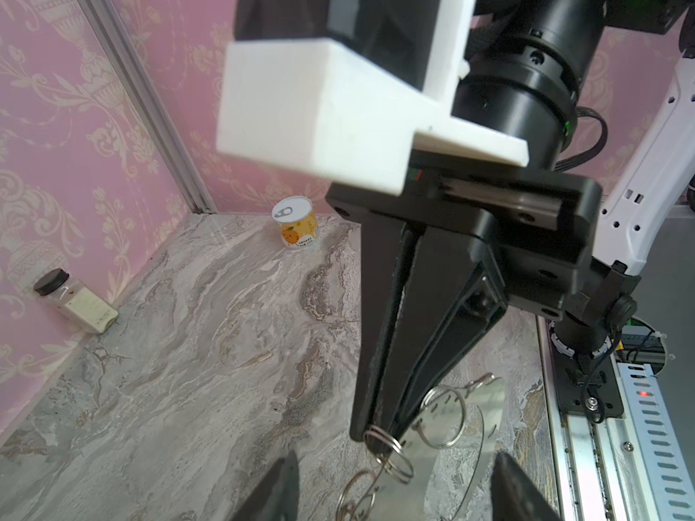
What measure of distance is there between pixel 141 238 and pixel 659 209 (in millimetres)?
848

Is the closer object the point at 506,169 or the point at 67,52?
the point at 506,169

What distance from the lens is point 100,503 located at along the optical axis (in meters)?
0.466

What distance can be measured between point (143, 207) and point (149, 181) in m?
0.052

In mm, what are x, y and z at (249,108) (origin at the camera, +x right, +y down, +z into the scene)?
(-17, -26, 71)

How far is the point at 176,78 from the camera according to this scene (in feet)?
2.416

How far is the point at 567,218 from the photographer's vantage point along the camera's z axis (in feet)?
0.356

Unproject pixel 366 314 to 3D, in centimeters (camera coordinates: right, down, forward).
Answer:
(0.8, 1.9, 13.7)

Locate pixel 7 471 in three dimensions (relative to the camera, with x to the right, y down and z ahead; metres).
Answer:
(-0.425, 0.250, 0.524)

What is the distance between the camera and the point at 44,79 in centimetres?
61.9

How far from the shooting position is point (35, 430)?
1.829ft

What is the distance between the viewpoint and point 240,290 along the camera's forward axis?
668 mm

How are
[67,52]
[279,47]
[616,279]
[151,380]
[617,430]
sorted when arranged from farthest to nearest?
[67,52] → [151,380] → [617,430] → [616,279] → [279,47]

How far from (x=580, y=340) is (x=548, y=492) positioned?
0.165m

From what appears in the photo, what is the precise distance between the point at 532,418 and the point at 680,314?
0.264 meters

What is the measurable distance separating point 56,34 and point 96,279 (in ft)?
1.194

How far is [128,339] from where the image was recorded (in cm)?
64.2

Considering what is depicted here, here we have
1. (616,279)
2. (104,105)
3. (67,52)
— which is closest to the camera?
(616,279)

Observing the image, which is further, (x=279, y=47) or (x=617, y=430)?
(x=617, y=430)

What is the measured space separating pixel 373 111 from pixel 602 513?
1.477 ft

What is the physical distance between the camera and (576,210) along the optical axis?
4.09 inches

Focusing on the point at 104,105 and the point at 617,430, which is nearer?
the point at 617,430

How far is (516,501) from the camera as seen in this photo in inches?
2.80
